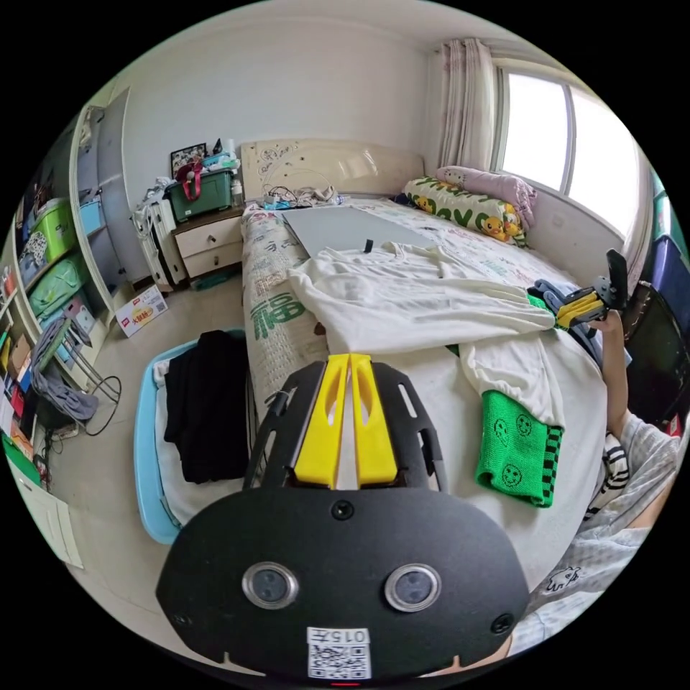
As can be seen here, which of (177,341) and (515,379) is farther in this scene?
(177,341)

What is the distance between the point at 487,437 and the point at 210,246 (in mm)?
2176

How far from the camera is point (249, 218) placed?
1278 mm

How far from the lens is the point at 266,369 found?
0.320m

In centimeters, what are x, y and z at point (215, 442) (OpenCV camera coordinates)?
(-35.7, 24.1, 44.0)

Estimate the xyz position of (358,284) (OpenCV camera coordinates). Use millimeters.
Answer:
(23, -159, 454)

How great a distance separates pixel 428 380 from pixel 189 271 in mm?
2224

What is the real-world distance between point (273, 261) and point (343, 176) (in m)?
2.341

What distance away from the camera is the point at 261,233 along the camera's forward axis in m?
0.891

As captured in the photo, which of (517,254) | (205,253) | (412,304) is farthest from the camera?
(205,253)

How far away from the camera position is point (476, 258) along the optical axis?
74.4cm

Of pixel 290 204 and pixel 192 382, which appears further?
pixel 290 204

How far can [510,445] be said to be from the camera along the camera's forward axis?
162 millimetres

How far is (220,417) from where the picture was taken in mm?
481

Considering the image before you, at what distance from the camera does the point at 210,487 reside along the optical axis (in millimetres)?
403

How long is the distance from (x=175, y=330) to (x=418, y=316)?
179.7 centimetres

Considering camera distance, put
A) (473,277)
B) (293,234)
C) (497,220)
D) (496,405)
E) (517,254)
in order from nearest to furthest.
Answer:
(496,405)
(473,277)
(293,234)
(517,254)
(497,220)

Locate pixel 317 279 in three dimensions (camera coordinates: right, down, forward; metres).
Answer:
(-0.077, -0.179, 0.478)

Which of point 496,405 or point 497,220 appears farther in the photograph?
point 497,220

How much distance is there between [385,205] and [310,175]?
3.378 feet

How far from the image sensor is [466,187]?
1396mm

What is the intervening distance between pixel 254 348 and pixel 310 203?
1.849 metres

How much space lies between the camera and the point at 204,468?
402mm
